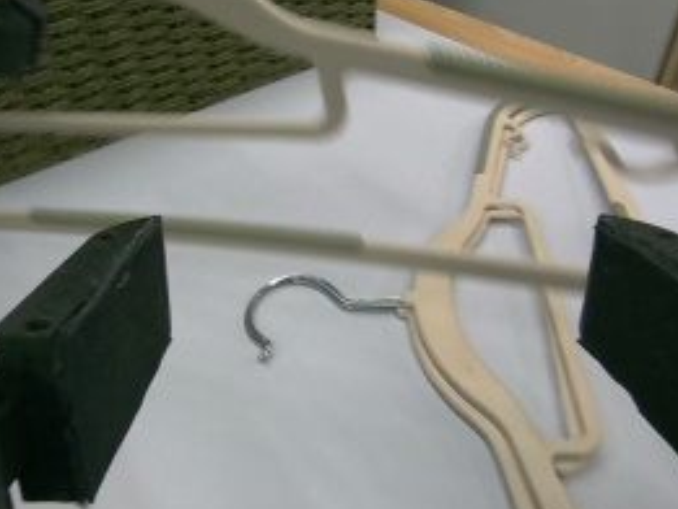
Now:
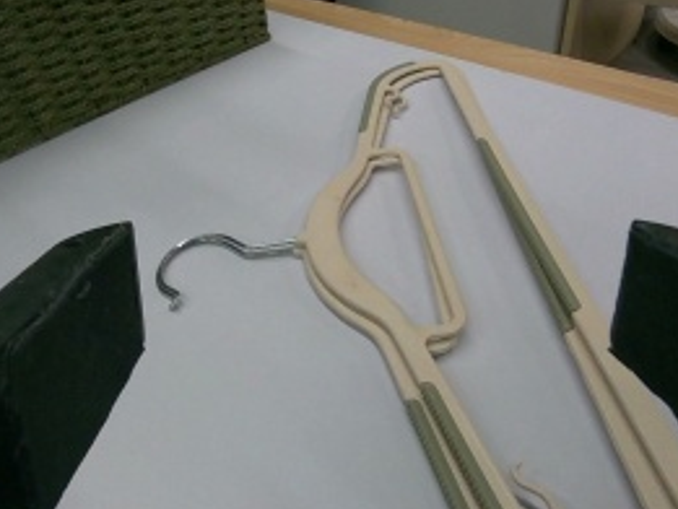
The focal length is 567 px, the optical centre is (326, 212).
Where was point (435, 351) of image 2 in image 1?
[561, 471]
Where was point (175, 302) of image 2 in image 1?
[265, 353]
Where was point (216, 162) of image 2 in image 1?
[314, 184]
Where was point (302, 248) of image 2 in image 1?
[408, 308]
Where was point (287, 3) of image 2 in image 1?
[399, 4]
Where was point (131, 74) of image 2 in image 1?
[230, 70]
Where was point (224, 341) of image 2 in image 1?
[317, 412]
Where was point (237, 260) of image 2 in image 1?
[335, 311]
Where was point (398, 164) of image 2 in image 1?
[519, 219]
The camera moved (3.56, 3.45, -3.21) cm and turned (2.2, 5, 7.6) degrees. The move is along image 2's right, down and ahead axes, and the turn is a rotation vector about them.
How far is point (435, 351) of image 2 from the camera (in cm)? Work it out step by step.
Match in image 1: (561, 471)
Lens distortion: small
With the camera's turn undone = (561, 471) rotated by (-2.2, -5, -7.6) degrees = (541, 458)
Disparity in y = 458 − 351 = 107 px
Pixels from centre = 458 − 212 = 246 px
Depth = (focal length × move down − pixels from centre × move ahead) / disparity = (567 × 3.45 − 246 × (-3.21)) / 107 = (1956.15 − (-789.66)) / 107 = 2745.81 / 107 = 25.7 cm
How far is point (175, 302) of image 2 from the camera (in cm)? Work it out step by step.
Match in image 1: (265, 353)
Lens distortion: small
With the camera's turn undone = (265, 353) rotated by (-2.2, -5, -7.6) degrees = (235, 388)
Disparity in y = 388 − 302 = 86 px
Pixels from centre = 388 − 212 = 176 px
Depth = (focal length × move down − pixels from centre × move ahead) / disparity = (567 × 3.45 − 176 × (-3.21)) / 86 = (1956.15 − (-564.96)) / 86 = 2521.11 / 86 = 29.3 cm
